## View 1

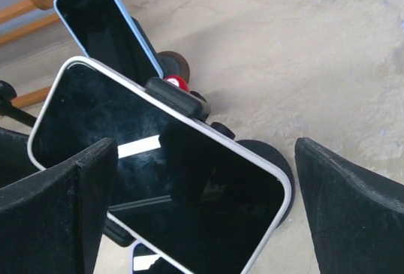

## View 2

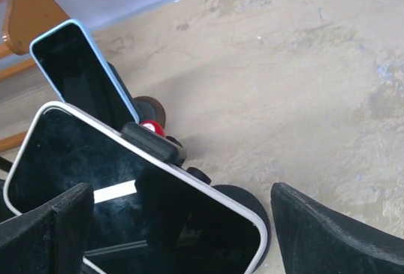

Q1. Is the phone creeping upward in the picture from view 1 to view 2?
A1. No.

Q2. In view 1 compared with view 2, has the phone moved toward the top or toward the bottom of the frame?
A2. Toward the top.

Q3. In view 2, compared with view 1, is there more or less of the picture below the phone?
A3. Less.

